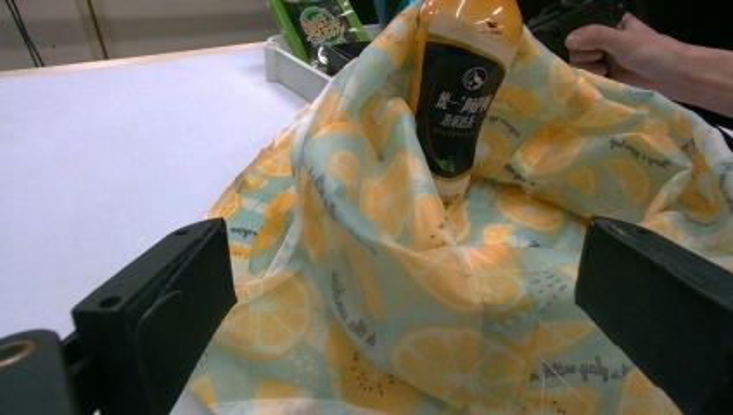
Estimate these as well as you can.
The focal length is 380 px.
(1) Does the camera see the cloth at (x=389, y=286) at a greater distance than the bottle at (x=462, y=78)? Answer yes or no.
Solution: no
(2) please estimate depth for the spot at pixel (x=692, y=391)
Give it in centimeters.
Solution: 6.3 cm
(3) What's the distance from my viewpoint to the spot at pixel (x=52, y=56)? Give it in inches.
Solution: 47.5 in
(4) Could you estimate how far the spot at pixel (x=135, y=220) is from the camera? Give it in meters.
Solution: 0.228 m
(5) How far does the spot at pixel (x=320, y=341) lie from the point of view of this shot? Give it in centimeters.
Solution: 14.6 cm
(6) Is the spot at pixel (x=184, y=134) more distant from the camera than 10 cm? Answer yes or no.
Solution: yes
